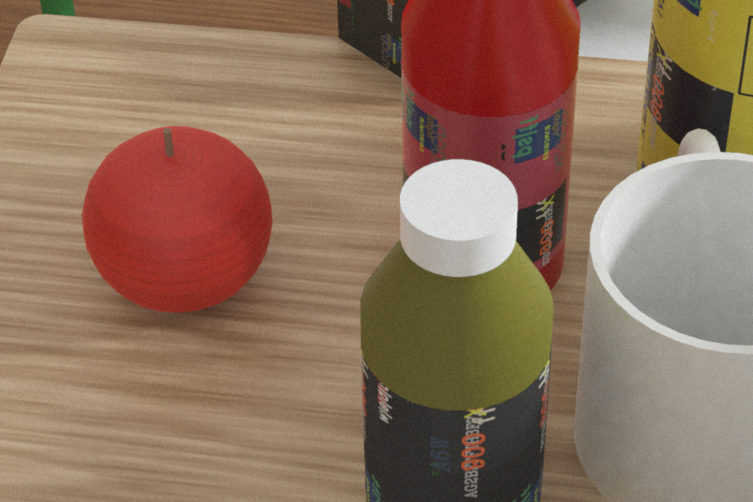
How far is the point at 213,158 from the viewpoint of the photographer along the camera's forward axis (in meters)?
0.637

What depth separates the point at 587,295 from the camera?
1.891 feet

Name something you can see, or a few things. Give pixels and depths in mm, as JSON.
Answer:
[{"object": "bottle", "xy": [456, 347], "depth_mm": 521}]

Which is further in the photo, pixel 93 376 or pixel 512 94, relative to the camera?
pixel 93 376

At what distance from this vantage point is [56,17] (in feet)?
2.548

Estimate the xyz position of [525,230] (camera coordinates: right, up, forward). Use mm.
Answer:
(47, 6, 638)

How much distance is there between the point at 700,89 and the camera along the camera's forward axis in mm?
633

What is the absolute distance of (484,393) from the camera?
529 mm

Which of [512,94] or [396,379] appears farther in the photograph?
[512,94]

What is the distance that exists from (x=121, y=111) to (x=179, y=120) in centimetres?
2.2

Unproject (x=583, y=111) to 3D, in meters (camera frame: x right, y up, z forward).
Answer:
(0.075, 0.051, 0.733)

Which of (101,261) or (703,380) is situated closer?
(703,380)

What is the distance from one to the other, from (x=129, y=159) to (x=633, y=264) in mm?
162

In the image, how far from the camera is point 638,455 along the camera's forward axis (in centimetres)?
58.2

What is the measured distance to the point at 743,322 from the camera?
63.7cm

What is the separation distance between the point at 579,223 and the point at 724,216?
0.091m

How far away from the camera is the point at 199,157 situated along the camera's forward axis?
2.087ft

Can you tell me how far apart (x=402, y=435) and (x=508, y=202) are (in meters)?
0.076
